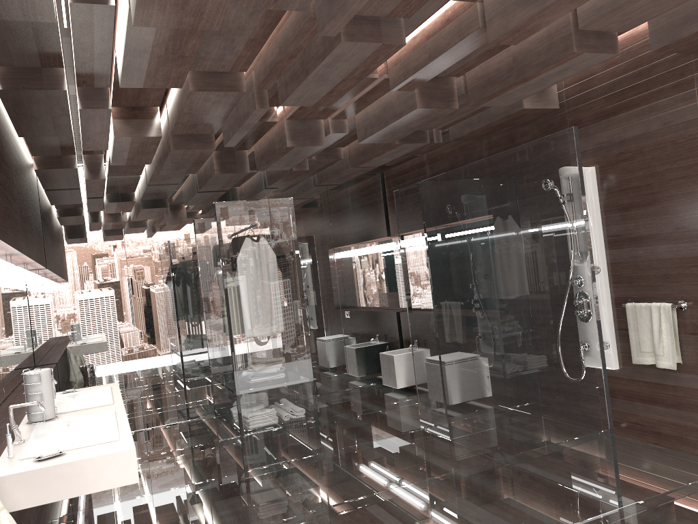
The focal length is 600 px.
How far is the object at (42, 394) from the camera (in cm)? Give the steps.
Opposite edges: (37, 368), (43, 421)
Real span ≈ 26.6 cm
Apparent span = √((43 − 37)² + (421 − 368)²) = 53 px
Distance = focal length × real span ÷ apparent span = 600 × 26.6 ÷ 53 = 301.1 cm
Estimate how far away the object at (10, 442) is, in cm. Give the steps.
Opposite edges: (7, 423), (10, 458)
Real span ≈ 13.7 cm
Apparent span = √((10 − 7)² + (458 − 423)²) = 35 px
Distance = focal length × real span ÷ apparent span = 600 × 13.7 ÷ 35 = 234.9 cm
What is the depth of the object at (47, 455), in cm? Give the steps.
Opposite edges: (33, 460), (64, 451)
Real span ≈ 12.0 cm
Apparent span = √((64 − 33)² + (460 − 451)²) = 32 px
Distance = focal length × real span ÷ apparent span = 600 × 12.0 ÷ 32 = 225.0 cm
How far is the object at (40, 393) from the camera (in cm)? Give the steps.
Opposite edges: (37, 368), (43, 421)
Real span ≈ 26.7 cm
Apparent span = √((43 − 37)² + (421 − 368)²) = 53 px
Distance = focal length × real span ÷ apparent span = 600 × 26.7 ÷ 53 = 302.3 cm
